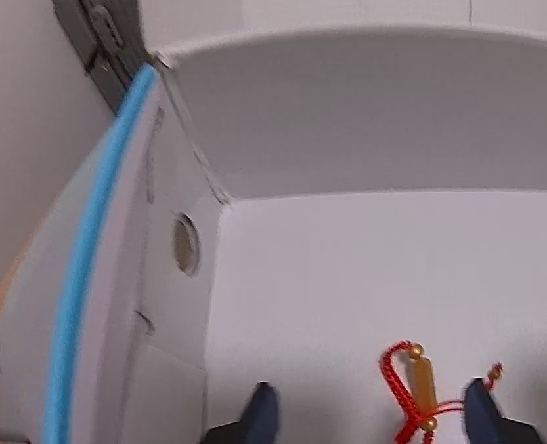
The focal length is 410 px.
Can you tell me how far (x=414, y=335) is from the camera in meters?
0.201

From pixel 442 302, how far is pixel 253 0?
0.338m

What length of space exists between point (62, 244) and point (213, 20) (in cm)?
21.7

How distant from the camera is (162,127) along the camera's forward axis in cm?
19.2

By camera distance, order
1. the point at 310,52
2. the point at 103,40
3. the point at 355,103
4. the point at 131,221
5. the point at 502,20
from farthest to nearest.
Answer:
the point at 103,40, the point at 502,20, the point at 355,103, the point at 310,52, the point at 131,221

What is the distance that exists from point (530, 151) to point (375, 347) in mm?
153

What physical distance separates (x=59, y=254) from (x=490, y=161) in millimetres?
339

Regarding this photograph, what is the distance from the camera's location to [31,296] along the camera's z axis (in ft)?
1.010

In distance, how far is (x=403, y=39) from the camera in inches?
6.61

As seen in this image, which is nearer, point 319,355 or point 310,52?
point 310,52

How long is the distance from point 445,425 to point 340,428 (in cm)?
5.5

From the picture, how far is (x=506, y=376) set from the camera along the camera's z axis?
0.176 meters

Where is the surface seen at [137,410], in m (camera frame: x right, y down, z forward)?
(-0.058, 0.071, 0.143)

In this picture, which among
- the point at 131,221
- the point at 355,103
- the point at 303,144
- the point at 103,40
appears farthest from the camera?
the point at 103,40

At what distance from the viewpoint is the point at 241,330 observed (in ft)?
0.739

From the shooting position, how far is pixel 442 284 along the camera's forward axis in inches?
8.43

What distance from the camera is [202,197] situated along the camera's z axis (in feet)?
0.812

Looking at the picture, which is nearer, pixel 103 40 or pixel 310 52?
pixel 310 52

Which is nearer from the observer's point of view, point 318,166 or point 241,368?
point 241,368

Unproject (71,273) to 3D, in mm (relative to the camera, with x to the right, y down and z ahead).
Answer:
(-69, 14, 124)

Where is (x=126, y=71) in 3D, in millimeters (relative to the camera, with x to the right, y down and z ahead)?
(-234, -234, 566)

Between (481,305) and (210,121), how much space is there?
183 mm

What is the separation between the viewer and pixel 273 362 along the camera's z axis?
0.211 metres
